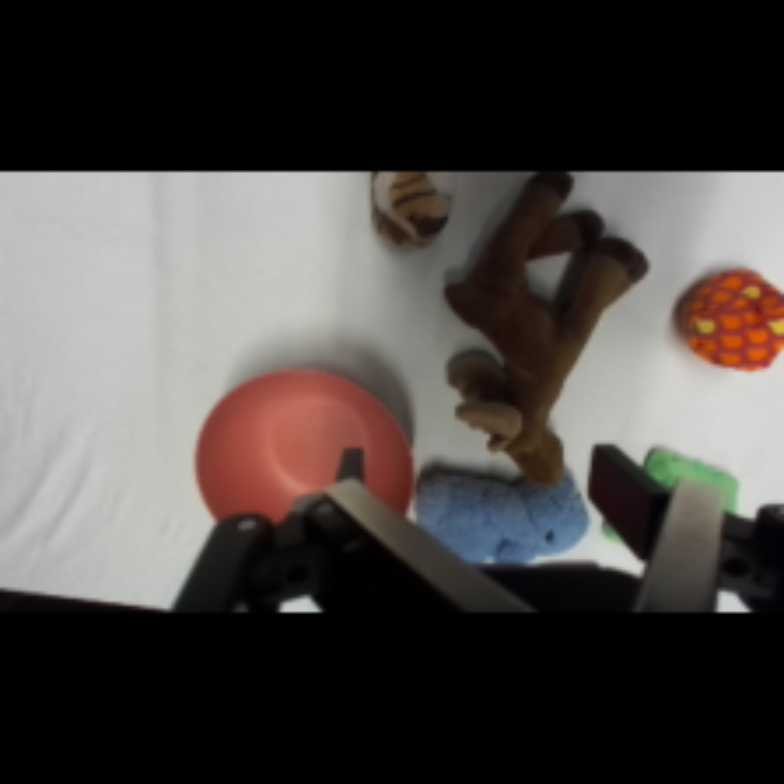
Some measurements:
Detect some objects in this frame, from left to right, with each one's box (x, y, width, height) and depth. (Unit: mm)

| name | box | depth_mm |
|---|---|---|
| pink bowl | [196, 371, 217, 151] | 379 |
| brown striped plush toy | [371, 172, 84, 76] | 276 |
| blue plush toy | [416, 472, 172, 92] | 350 |
| brown moose plush toy | [444, 172, 204, 314] | 325 |
| orange patterned ball | [682, 270, 102, 101] | 296 |

